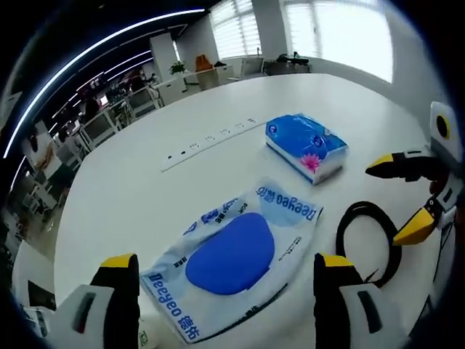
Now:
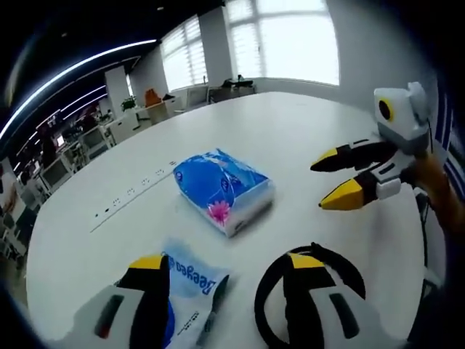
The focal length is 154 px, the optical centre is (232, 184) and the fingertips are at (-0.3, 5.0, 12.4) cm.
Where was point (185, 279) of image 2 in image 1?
[286, 210]
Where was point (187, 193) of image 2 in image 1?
[278, 144]
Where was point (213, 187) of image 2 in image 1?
[305, 142]
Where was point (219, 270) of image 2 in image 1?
[315, 204]
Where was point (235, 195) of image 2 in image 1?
[328, 150]
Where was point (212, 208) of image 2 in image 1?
[305, 158]
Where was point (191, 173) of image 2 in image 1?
[284, 128]
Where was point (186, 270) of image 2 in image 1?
[289, 201]
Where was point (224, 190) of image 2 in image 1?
[317, 145]
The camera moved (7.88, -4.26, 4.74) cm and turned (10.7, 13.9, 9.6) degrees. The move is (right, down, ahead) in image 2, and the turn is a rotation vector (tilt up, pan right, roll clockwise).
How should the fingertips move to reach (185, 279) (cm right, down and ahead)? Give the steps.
In image 1: (286, 210)
Lens distortion: too large to triangulate
Depth by eye ≈ 13.4 cm
Right of the camera ≈ -4.8 cm
Down from the camera ≈ 9.9 cm
From the fingertips = (right, down, depth) - fingertips = (-4.8, 9.9, 13.4) - (-0.3, 5.0, 12.4) = (-4.5, 4.9, 1.0) cm
Would closing now pinch that exact spot? no
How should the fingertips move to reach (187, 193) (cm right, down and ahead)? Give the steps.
In image 1: (278, 144)
Lens distortion: too large to triangulate
Depth by eye ≈ 22.9 cm
Right of the camera ≈ -6.9 cm
Down from the camera ≈ 1.4 cm
From the fingertips = (right, down, depth) - fingertips = (-6.9, 1.4, 22.9) - (-0.3, 5.0, 12.4) = (-6.6, -3.6, 10.5) cm
Would closing now pinch that exact spot? no
